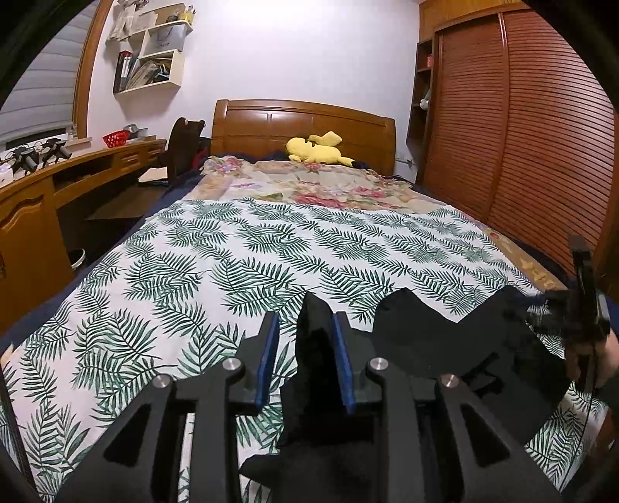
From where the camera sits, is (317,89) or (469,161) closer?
(469,161)

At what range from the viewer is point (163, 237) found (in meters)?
0.538

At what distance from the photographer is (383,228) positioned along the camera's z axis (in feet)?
2.425

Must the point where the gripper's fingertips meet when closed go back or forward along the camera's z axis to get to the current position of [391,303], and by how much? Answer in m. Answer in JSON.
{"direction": "forward", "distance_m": 0.252}

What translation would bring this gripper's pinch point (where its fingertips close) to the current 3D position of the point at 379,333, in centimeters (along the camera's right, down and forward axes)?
(10.3, 7.4, 18.8)

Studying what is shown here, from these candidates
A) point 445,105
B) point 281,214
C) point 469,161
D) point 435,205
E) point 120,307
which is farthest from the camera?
point 445,105

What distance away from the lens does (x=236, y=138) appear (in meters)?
1.558

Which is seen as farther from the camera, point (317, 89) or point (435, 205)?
point (317, 89)

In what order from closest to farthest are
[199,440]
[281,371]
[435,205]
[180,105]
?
[199,440]
[281,371]
[435,205]
[180,105]

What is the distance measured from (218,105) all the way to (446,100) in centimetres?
168.9

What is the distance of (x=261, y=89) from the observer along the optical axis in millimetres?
1501

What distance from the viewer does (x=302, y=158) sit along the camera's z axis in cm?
150.9

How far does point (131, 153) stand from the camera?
1.089m

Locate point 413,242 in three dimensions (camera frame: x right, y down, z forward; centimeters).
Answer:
(32.3, -4.6, 67.4)

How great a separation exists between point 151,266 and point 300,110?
5.417 feet

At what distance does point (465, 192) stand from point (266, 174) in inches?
47.18

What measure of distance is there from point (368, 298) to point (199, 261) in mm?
342

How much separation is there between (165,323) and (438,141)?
1.827m

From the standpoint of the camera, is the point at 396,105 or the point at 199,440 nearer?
the point at 199,440

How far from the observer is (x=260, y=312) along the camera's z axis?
35.9 centimetres

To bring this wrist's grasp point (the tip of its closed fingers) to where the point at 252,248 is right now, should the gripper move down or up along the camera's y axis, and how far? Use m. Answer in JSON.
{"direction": "up", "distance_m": 0.055}

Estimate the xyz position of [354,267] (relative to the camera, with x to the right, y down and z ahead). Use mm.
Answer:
(105, 22, 519)

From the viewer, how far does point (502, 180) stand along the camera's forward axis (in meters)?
0.858

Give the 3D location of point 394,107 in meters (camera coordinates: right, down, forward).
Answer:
(0.771, -1.328, 1.696)

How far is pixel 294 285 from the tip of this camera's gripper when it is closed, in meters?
0.307

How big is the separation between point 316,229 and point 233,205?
31.8 centimetres

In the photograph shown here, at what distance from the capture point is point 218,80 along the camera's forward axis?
4.574ft
